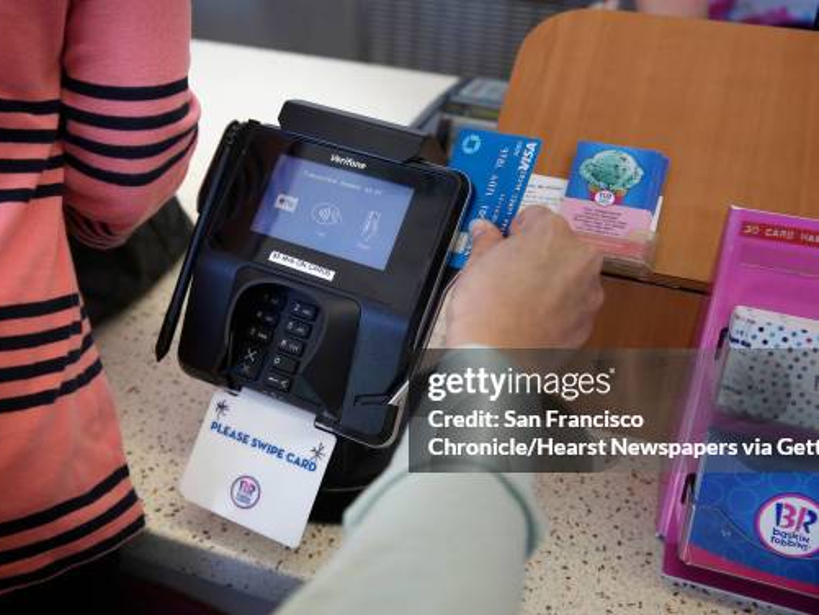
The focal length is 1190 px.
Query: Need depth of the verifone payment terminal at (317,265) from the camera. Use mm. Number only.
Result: 703
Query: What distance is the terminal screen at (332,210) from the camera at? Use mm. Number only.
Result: 709
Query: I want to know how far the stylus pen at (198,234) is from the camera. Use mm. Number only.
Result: 733
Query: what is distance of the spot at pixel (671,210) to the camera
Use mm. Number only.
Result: 749
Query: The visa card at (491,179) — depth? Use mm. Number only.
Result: 703
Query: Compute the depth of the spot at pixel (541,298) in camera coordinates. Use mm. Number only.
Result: 633
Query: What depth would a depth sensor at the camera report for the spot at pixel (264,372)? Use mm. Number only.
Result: 715
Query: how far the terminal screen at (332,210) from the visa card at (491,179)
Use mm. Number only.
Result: 96
